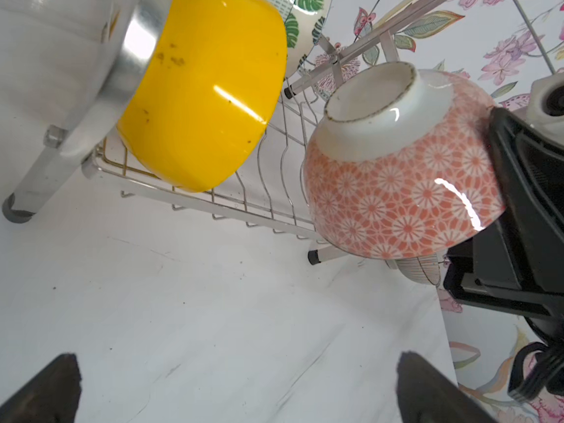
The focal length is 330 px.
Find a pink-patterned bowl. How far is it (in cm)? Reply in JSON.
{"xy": [399, 185], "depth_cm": 15.4}
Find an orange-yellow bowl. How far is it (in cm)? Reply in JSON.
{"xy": [206, 94], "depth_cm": 14.4}
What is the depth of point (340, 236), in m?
0.18
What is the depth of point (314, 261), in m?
0.39
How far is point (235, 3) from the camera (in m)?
0.15
